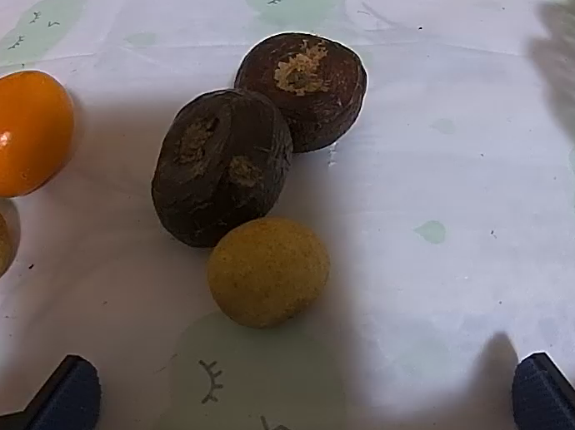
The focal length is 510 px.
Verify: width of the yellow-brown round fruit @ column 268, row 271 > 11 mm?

Yes

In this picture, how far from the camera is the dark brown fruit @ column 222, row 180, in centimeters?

Depth: 11.9 cm.

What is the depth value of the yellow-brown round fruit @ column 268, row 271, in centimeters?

I'd say 11.1 cm.

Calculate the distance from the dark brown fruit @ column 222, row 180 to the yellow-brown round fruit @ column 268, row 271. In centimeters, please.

Close to 2.5 cm.

